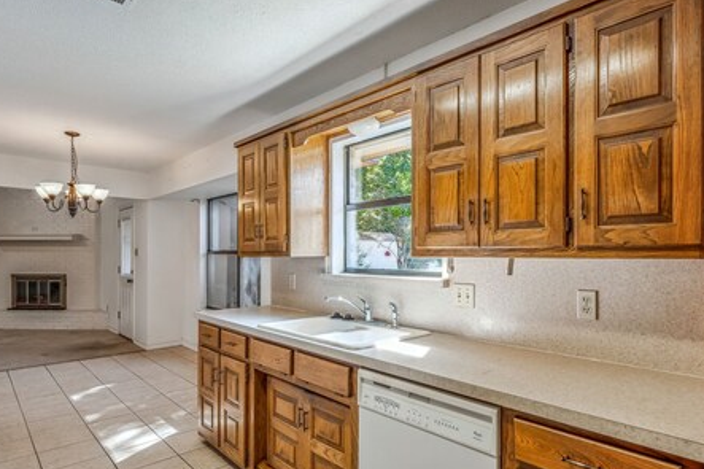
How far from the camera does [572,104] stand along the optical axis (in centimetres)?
147

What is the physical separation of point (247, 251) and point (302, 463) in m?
1.56

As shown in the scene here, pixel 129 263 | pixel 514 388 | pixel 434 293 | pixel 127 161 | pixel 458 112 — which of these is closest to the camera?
pixel 514 388

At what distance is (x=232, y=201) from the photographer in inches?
214

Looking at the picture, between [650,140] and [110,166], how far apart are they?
5932 mm

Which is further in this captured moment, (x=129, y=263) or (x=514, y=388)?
(x=129, y=263)

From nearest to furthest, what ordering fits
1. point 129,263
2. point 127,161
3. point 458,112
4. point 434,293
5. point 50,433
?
1. point 458,112
2. point 434,293
3. point 50,433
4. point 127,161
5. point 129,263

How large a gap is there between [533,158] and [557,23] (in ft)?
1.52

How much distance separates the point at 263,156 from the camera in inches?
119

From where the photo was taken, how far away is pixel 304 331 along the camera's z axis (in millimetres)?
2445

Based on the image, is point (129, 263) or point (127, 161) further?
point (129, 263)

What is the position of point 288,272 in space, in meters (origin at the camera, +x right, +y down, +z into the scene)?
(-0.50, 0.31, 3.43)

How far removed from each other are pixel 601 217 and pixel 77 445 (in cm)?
356

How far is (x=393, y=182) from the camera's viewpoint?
276 centimetres

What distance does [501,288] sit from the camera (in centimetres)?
199

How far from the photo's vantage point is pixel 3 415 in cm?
359

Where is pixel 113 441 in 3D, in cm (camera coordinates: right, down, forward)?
(-172, 150, 309)

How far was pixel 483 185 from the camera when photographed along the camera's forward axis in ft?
5.64

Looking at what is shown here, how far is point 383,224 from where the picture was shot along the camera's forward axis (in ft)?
9.25

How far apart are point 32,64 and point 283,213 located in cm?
171

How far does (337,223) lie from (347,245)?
6.7 inches

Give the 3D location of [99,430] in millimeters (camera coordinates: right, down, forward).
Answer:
(-1944, 1514, 3289)

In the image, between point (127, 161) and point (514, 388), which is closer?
point (514, 388)
